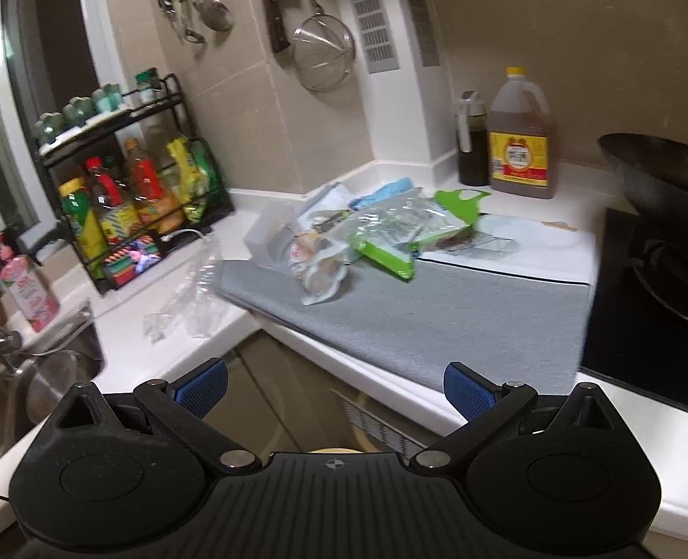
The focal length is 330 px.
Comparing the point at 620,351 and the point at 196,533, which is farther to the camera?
the point at 620,351

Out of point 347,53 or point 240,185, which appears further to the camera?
point 240,185

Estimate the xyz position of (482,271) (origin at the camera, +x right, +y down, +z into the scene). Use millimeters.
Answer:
(173, -10, 392)

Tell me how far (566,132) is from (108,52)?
121.8 cm

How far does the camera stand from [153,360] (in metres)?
0.406

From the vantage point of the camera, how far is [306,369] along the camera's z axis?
1.665 ft

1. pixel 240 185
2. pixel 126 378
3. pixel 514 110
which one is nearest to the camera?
pixel 126 378

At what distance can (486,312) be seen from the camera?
0.335 metres

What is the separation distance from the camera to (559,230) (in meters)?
0.403

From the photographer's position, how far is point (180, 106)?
0.750 meters

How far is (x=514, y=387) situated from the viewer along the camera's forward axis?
8.5cm

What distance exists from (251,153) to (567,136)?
0.674 metres

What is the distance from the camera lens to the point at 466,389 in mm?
107

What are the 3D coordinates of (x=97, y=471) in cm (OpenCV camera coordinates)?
(-4.6, 3.6, 4.1)

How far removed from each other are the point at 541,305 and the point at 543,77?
50.2cm

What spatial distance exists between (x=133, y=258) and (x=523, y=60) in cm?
95.0

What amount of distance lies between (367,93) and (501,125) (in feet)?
0.972

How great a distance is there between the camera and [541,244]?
0.395 metres

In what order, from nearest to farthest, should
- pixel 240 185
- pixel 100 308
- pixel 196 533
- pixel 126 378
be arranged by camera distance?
1. pixel 196 533
2. pixel 126 378
3. pixel 100 308
4. pixel 240 185

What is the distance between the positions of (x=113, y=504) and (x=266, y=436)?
59.3 cm

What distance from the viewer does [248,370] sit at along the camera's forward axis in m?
0.499

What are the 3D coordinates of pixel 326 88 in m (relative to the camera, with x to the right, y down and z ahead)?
(-0.034, -0.381, 0.585)
